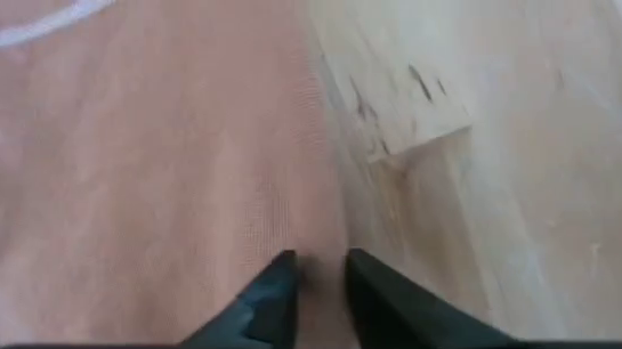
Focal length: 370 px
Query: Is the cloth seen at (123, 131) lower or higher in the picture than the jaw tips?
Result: Higher.
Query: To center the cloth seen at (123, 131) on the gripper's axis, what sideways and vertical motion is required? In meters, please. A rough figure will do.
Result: Left 0.08 meters and up 0.03 meters.
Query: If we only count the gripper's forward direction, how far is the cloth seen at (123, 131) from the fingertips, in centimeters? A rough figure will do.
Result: 6 centimeters.
